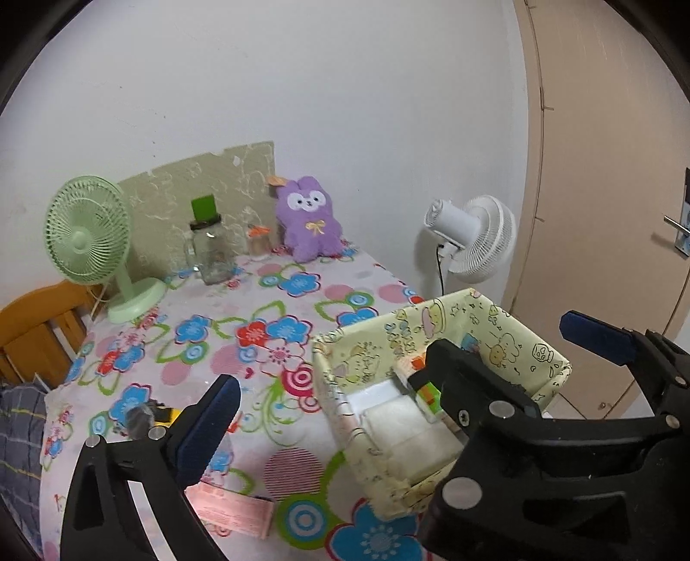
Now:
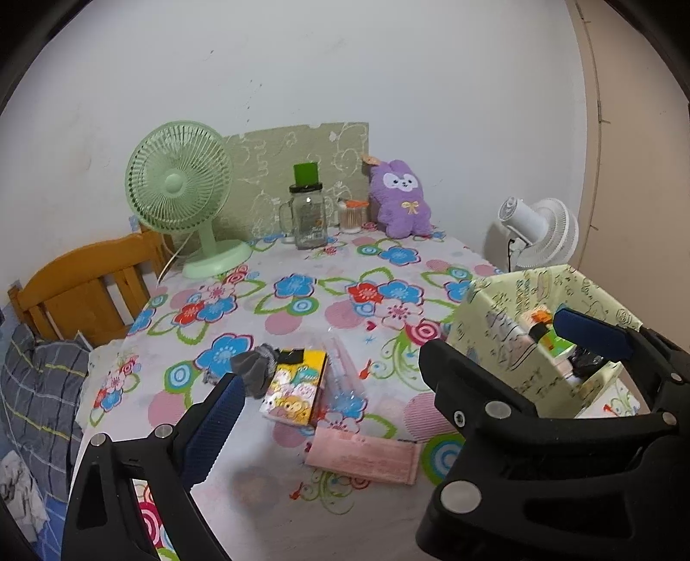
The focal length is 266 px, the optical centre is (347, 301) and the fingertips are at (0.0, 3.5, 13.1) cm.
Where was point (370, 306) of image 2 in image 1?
[253, 350]
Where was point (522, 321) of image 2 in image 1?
[399, 368]
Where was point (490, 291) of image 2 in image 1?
[345, 345]
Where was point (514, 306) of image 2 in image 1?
[390, 352]
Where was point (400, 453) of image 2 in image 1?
[253, 510]
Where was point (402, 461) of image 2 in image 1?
[254, 518]
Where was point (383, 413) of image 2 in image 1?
[245, 468]
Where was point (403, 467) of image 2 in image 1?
[255, 522]
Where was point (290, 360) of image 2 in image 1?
[162, 418]
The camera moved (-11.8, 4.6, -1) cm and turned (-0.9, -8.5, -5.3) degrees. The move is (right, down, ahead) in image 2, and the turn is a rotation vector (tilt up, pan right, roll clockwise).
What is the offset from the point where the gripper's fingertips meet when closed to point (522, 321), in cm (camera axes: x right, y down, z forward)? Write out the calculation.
Same point in image 1: (399, 368)
Lens distortion: too large to triangulate
Estimated depth ≈ 25.7 cm
Right of the camera ≈ 20.1 cm
Down from the camera ≈ 2.3 cm
Offset = (right, down, depth) - fingertips = (20.1, 2.3, 25.7) - (0.0, 3.5, 13.1) = (20.1, -1.2, 12.6) cm
Would the fingertips close on that exact spot? no
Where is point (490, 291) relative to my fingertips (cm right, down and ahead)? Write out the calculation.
Same point in image 1: (345, 345)
Lens distortion: too large to triangulate
Estimated depth ≈ 24.7 cm
Right of the camera ≈ 14.8 cm
Down from the camera ≈ -1.0 cm
Offset = (right, down, depth) - fingertips = (14.8, -1.0, 24.7) - (0.0, 3.5, 13.1) = (14.8, -4.5, 11.6) cm
Would the fingertips close on that exact spot? no
